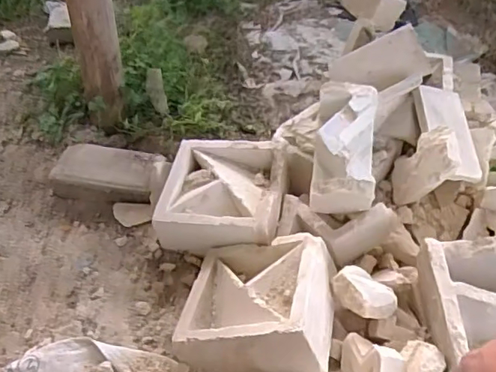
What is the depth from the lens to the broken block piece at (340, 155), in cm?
88.6
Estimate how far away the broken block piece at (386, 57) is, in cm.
105.8
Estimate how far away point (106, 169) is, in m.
0.991
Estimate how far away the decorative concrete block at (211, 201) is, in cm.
93.4
